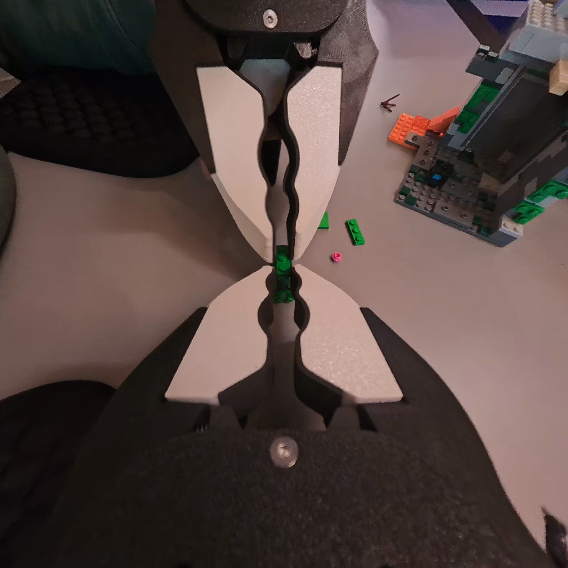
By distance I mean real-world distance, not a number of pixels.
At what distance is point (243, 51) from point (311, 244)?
11.8 cm

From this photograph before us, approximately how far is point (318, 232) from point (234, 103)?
0.110 metres

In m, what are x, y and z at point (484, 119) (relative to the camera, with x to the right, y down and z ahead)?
(0.180, -0.148, 0.214)

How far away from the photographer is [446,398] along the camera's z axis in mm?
63

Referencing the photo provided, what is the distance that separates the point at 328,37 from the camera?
4.15 inches

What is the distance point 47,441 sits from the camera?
0.112 meters

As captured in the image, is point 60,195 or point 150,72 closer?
point 60,195

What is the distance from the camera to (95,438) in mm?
55

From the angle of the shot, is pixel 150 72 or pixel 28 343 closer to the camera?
pixel 28 343

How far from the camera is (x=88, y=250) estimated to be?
17.6cm

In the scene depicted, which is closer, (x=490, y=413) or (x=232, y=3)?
(x=232, y=3)

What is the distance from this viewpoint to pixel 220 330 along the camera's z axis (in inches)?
3.33

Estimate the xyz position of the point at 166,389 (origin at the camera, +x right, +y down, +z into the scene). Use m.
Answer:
(-0.032, 0.029, 0.065)

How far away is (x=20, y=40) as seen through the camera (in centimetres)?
20.4

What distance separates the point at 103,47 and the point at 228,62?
0.601 ft

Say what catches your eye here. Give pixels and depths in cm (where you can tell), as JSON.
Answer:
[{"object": "bright green plate", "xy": [282, 261], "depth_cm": 14.6}, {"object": "orange plate", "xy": [408, 124], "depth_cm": 25.7}, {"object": "pink stud", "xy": [337, 256], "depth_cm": 18.4}, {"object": "dark green plate", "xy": [284, 289]}]

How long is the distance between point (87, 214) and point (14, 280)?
0.213 feet

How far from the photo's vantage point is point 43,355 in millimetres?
144
